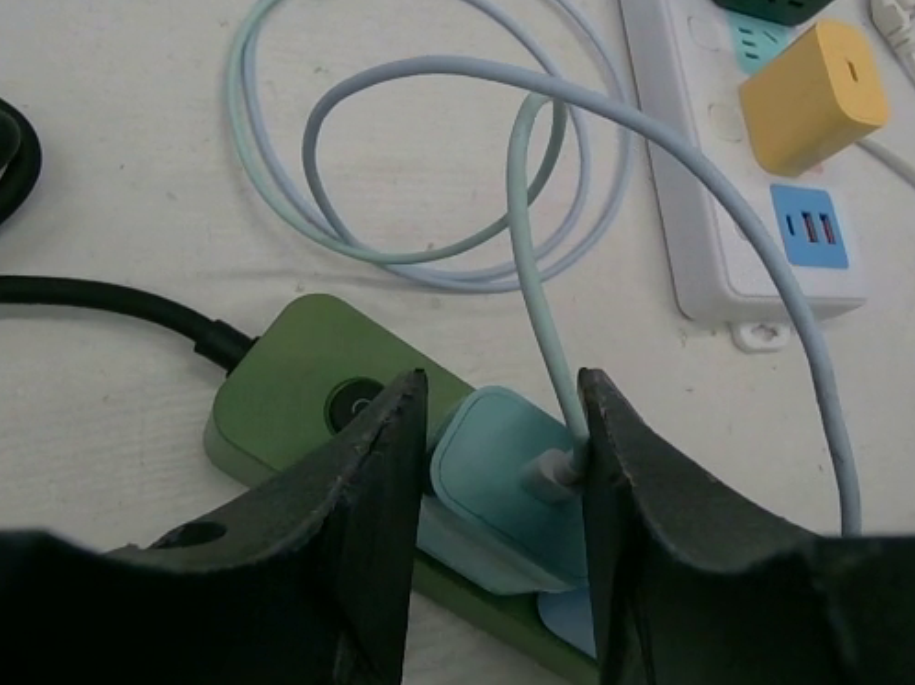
Question: State whether the green power strip seen at (324, 357) appears left or right of the gripper.
Answer: Left

Question: Hey, is the hand aimed at the white power strip seen at (691, 48) to within about 40 mm?
Answer: No

Question: How big is the gap between the gripper tips and the yellow plug seen at (818, 98)?
Answer: 166 mm

Question: Moving forward 420 mm along where it's aimed, does the hand stay short of the white power strip seen at (691, 48)?
Answer: No

Question: What is the distance between the camera and the green power strip seen at (324, 357)?
Answer: 180 mm

